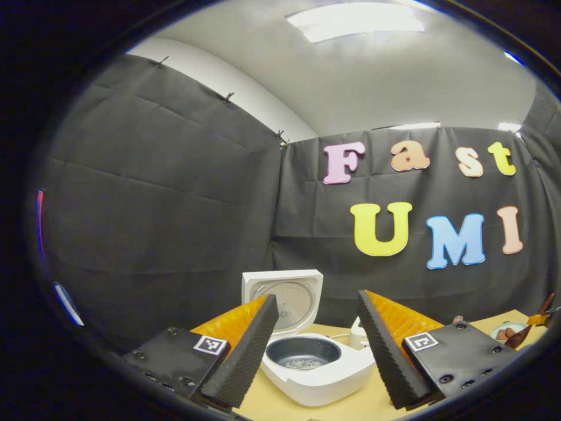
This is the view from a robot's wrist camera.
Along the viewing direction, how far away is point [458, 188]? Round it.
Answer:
65 cm
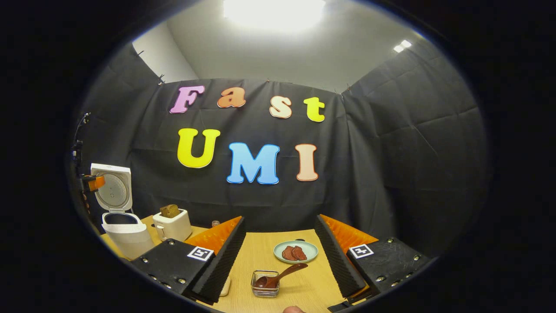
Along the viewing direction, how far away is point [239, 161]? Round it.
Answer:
87 cm
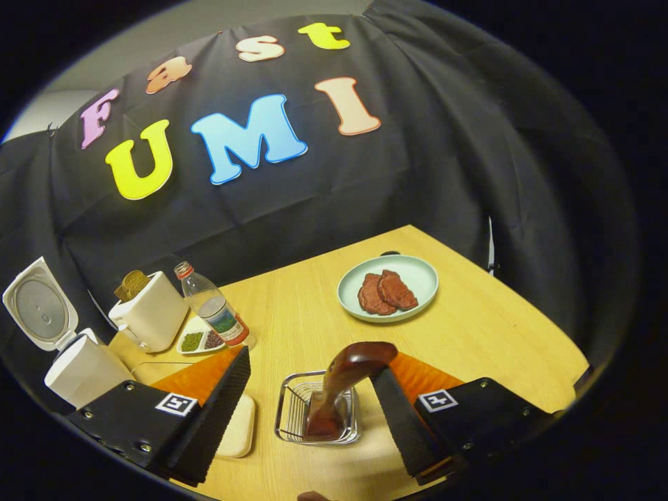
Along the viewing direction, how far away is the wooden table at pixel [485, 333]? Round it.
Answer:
26 cm
